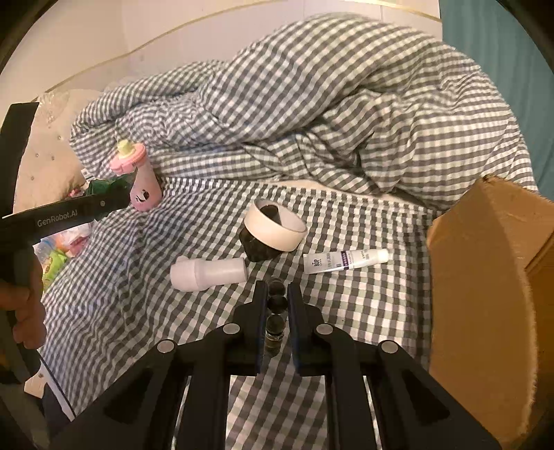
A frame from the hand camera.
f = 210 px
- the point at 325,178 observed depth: 0.38 m
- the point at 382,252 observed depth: 0.26 m
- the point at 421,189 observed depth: 0.28 m
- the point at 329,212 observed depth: 0.34 m
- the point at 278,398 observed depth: 0.17 m
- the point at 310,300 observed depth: 0.25 m
